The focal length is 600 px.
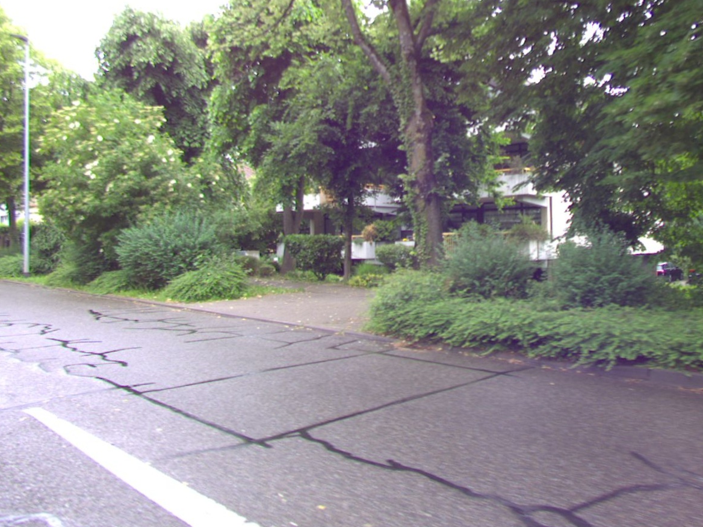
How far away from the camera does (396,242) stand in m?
33.4

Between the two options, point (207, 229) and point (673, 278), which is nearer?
point (673, 278)

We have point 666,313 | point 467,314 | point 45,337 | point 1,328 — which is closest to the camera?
point 666,313

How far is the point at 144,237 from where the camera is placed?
16.9m

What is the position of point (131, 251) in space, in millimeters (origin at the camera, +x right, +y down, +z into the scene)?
(-5776, -345, 16901)

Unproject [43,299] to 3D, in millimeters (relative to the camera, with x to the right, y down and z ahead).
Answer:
(-7809, 844, 16701)

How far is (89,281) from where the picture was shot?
63.1 ft

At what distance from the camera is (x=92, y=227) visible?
18252mm

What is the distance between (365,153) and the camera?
18067mm

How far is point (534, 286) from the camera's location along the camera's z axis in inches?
359

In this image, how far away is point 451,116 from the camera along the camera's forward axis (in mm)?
17231

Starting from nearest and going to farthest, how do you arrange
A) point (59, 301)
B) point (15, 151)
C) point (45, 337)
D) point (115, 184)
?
1. point (45, 337)
2. point (59, 301)
3. point (115, 184)
4. point (15, 151)

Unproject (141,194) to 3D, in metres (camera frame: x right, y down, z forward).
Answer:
(-6.00, -1.97, 18.27)

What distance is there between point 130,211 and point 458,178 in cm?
939

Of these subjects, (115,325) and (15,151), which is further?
(15,151)

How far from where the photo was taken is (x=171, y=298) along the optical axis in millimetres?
15516

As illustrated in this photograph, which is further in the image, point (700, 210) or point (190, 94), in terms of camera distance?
point (190, 94)

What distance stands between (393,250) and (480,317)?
1904 centimetres

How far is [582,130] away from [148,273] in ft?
38.2

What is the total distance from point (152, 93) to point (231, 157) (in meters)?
4.11

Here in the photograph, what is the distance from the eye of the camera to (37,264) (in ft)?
80.1

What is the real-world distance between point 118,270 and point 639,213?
16.0 meters

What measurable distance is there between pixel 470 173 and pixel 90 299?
10762 mm
